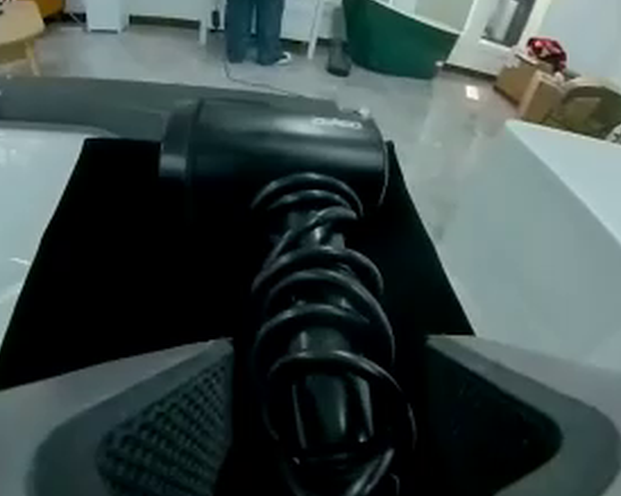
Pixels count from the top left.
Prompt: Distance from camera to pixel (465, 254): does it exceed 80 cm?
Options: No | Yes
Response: Yes

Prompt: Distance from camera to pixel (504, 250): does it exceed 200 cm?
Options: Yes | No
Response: No

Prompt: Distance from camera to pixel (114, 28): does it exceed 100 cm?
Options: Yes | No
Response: Yes

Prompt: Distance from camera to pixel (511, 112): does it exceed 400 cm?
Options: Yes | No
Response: No

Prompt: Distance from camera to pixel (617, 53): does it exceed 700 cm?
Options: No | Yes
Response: No

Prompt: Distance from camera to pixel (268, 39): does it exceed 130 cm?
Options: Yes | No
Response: Yes

